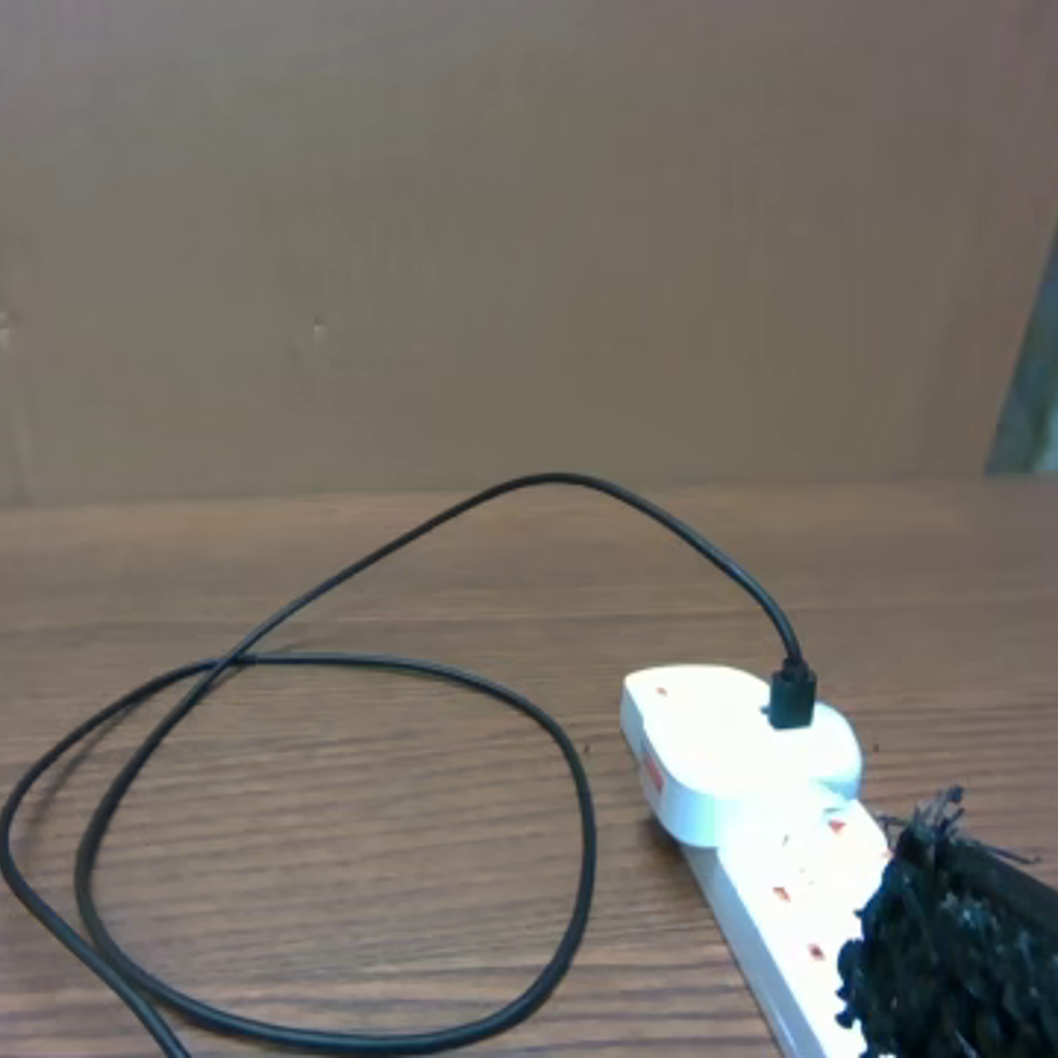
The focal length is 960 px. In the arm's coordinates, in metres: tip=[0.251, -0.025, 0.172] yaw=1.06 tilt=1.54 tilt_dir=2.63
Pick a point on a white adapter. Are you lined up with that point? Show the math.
White adapter: at (747, 783)
Spot straight below the gripper: below the image
Gap right in the image ≈ 0.104 m
Gap up in the image ≈ 0.168 m
Image right, in the arm's axes = (cos(yaw), sin(yaw)) = (cos(1.06), sin(1.06)) = (0.489, 0.872)
Image up, in the arm's axes = (-sin(yaw), cos(yaw)) = (-0.872, 0.489)
Move = gap right · image right + gap up · image up = 0.104 · (0.489, 0.872) + 0.168 · (-0.872, 0.489) = (-0.096, 0.173) m
Goal = tip + move = (0.251, -0.025) + (-0.096, 0.173) = (0.155, 0.148) m
Length of the move = √((-0.096)² + 0.173²) = 0.198 m
Lined up (within 0.02 m)? 0.198 ≥ 0.02, so no
